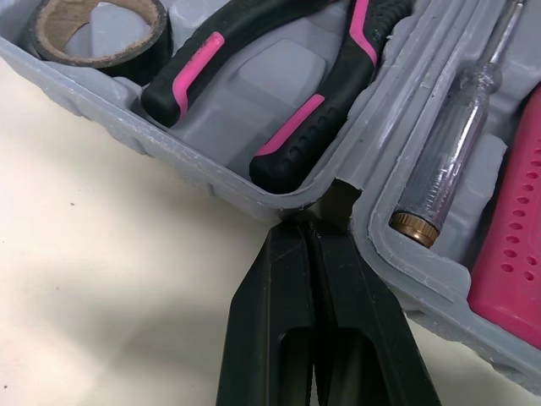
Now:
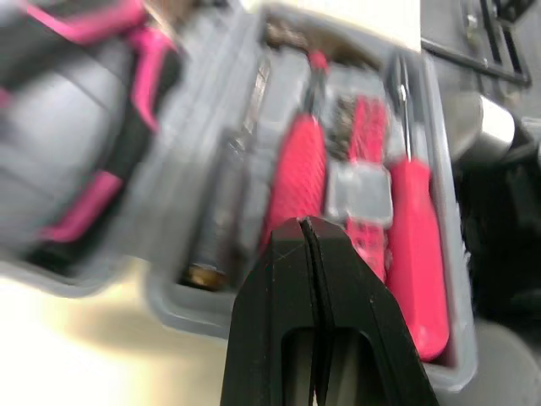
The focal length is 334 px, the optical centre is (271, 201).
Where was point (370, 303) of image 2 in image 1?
on the gripper
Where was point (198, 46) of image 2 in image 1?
out of view
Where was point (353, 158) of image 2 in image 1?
out of view
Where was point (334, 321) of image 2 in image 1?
on the gripper
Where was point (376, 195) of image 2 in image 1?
out of view
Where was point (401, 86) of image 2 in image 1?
out of view
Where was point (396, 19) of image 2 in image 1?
out of view
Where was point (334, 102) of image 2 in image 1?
out of view
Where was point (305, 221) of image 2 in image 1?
on the gripper
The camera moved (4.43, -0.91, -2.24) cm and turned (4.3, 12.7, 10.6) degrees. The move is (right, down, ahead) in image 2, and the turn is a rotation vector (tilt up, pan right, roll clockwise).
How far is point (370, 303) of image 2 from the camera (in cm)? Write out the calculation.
Match in image 1: it moves with the camera, so can't triangulate
Depth by eye: about 6.1 cm
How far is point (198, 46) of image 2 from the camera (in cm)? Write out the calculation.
Match in image 1: out of view, so can't triangulate
Depth by eye: about 16.4 cm
